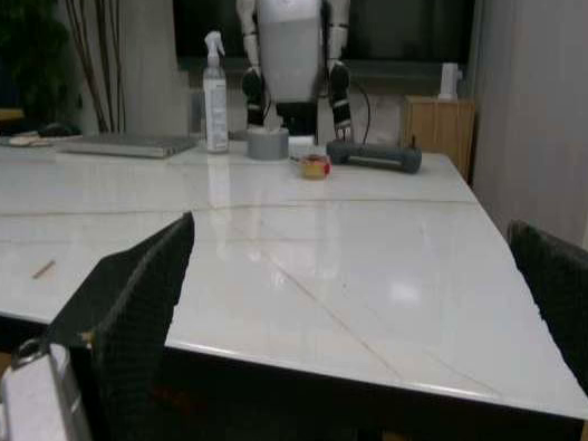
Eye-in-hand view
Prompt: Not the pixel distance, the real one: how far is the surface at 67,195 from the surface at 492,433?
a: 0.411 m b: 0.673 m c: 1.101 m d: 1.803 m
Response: b

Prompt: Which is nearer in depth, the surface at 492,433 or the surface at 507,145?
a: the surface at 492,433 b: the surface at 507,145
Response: a

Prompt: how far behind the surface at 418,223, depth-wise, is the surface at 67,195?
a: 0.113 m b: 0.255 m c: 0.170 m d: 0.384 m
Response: a

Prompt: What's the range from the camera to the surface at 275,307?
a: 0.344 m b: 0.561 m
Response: a

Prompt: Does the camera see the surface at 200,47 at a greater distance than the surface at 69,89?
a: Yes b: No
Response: b

